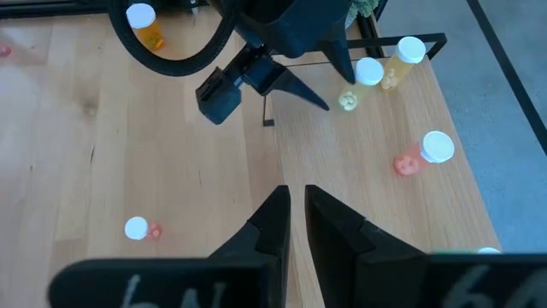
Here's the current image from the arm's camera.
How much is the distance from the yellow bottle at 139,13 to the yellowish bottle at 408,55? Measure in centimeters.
about 41.0 centimeters
